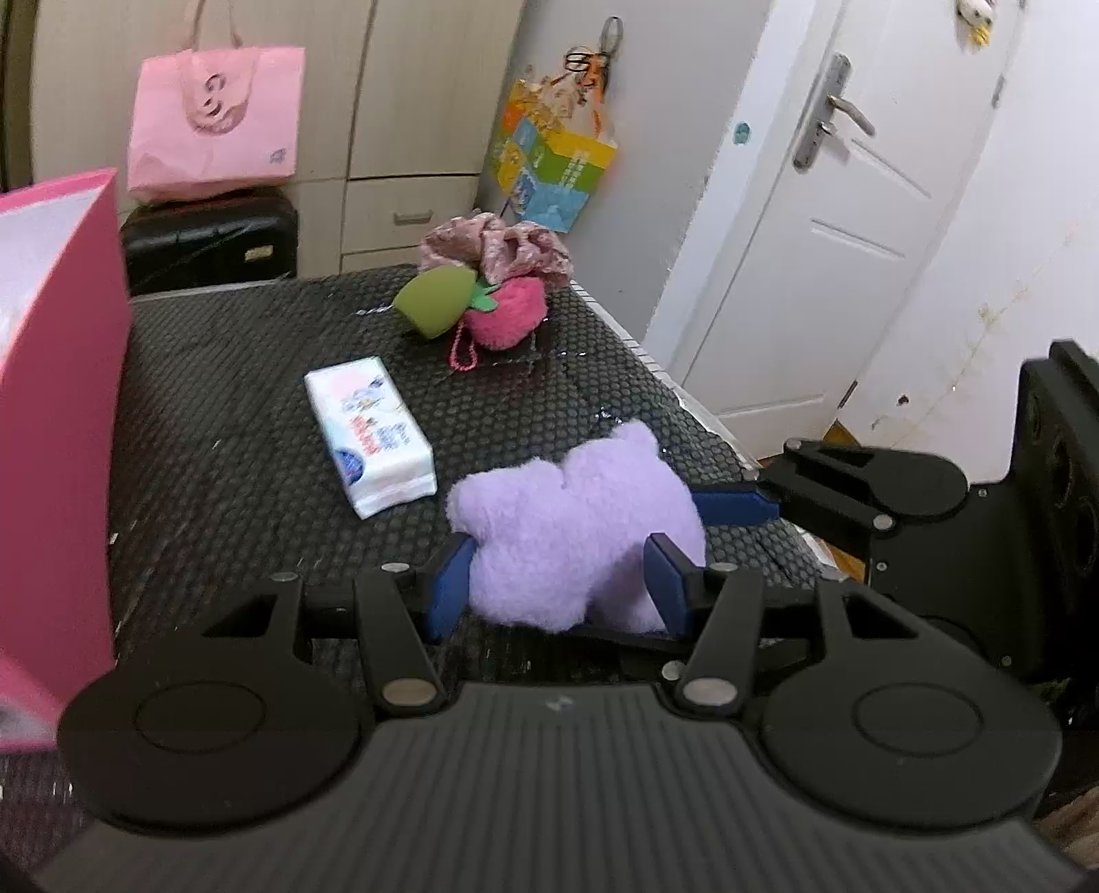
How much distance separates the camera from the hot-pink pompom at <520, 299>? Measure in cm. 32.2
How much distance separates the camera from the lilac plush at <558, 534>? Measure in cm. 15.8
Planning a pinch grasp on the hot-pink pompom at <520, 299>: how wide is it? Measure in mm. 34
